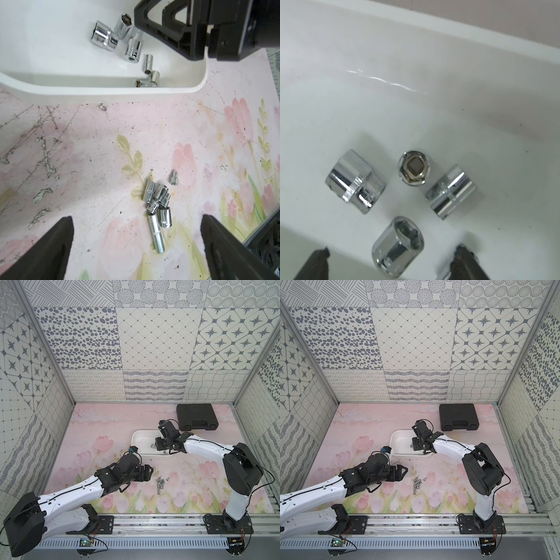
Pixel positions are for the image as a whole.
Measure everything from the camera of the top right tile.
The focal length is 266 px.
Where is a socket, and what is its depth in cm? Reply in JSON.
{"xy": [397, 261], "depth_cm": 15.0}
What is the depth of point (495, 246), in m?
0.148
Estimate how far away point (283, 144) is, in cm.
18.0
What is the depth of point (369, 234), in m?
0.162
